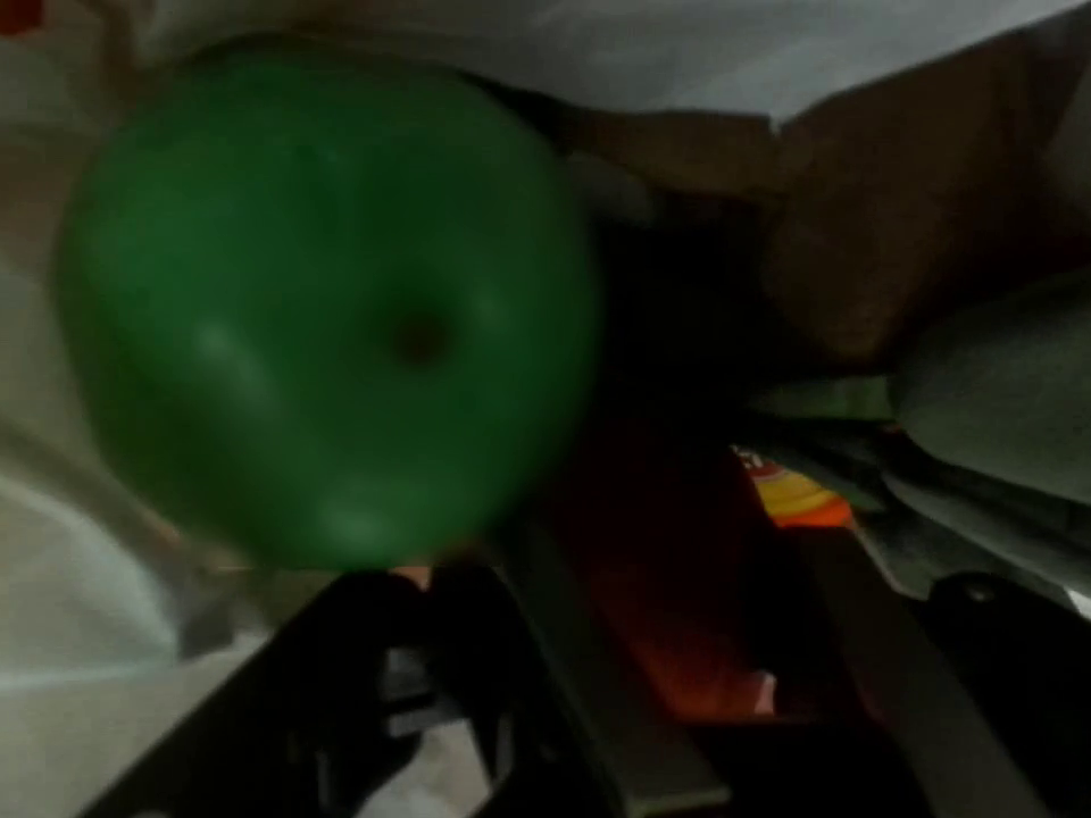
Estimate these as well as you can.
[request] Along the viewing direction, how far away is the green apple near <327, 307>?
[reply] 4.1 in
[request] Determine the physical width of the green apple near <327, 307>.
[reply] 2.9 in
